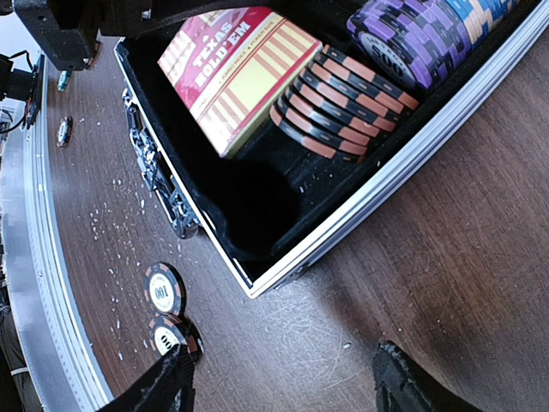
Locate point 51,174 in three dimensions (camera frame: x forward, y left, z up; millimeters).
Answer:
(316, 315, 41)

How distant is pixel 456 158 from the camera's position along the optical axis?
99 millimetres

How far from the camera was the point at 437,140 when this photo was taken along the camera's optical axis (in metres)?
0.079

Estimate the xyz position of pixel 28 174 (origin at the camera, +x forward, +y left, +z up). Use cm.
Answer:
(38.6, 44.8, 5.3)

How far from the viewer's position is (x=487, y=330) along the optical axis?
88mm

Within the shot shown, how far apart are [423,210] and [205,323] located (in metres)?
0.132

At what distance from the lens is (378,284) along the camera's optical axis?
11.3 cm

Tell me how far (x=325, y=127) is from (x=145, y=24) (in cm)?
9.5

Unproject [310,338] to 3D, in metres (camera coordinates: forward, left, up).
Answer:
(0.126, -0.015, -0.063)

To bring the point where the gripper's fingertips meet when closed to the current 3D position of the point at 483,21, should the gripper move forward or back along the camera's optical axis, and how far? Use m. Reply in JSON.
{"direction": "back", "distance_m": 0.028}

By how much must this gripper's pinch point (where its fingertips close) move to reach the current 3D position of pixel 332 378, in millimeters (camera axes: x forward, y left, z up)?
(27, -24, -28)

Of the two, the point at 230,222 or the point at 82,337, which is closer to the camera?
the point at 230,222

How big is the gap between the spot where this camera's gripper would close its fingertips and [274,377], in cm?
5.6

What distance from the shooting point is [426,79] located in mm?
76

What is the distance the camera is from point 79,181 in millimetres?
256

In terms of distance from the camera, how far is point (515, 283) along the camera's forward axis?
0.085 meters

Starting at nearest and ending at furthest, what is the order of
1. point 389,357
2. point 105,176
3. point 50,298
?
point 389,357
point 105,176
point 50,298

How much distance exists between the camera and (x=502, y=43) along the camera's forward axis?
0.219 ft

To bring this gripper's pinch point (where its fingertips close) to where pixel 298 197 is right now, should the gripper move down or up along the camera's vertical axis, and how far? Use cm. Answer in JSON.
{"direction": "up", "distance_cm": 5.7}

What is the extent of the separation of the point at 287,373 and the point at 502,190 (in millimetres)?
129

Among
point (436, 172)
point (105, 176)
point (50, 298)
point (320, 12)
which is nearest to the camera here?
point (436, 172)

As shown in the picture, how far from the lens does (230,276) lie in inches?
5.92

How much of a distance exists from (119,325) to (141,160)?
143 mm

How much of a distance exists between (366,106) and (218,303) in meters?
0.127

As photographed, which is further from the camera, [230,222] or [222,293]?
[222,293]

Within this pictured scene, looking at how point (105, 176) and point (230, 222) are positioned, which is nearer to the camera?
point (230, 222)

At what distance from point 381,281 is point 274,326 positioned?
5.8cm
